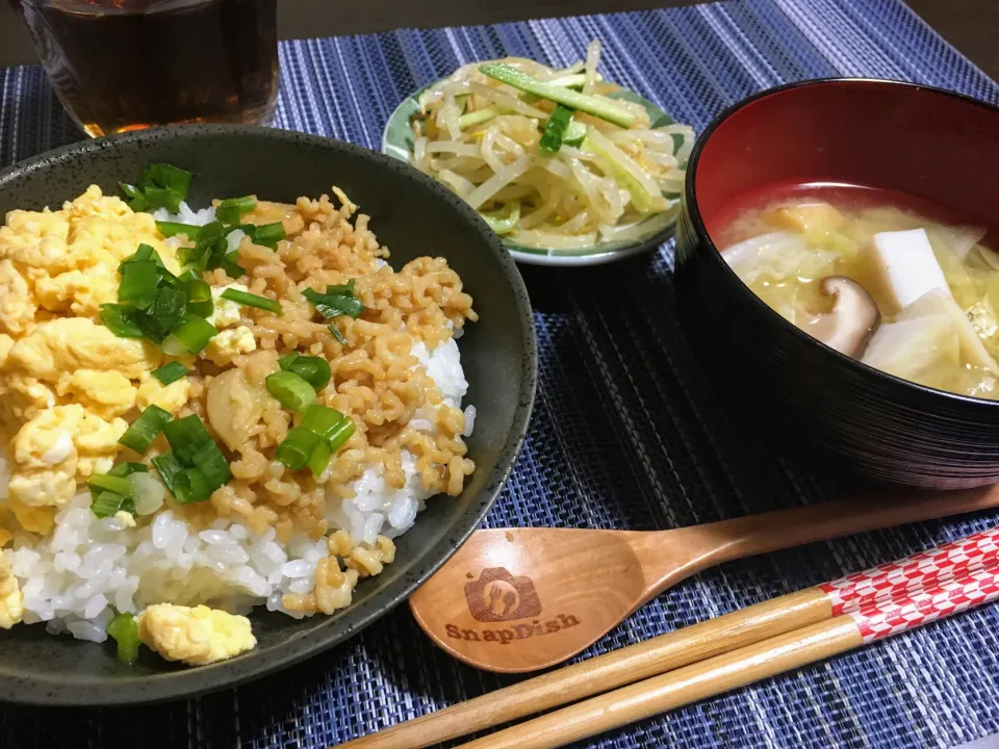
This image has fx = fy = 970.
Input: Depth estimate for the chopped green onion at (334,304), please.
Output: 24.8 cm.
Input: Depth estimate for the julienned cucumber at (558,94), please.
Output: 33.6 cm.
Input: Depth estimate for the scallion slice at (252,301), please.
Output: 23.9 cm.
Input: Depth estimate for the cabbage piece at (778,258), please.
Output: 28.1 cm.
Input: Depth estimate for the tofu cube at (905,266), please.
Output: 27.3 cm.
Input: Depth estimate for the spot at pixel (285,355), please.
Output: 24.0 cm.
